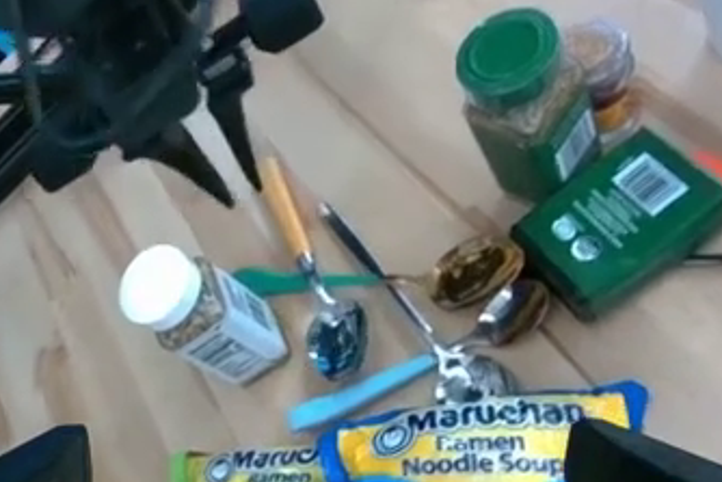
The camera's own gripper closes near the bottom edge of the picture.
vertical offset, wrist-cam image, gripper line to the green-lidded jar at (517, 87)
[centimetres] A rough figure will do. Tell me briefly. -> It's 5 centimeters up.
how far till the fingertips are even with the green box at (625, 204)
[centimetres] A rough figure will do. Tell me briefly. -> Around 23 centimeters forward.
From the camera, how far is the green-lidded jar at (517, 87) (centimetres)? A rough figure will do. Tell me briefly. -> Roughly 29 centimeters.
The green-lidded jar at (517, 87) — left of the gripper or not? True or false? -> False.
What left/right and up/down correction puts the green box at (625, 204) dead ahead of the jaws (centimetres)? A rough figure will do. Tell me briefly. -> Adjust 15 centimeters right and 0 centimeters up.
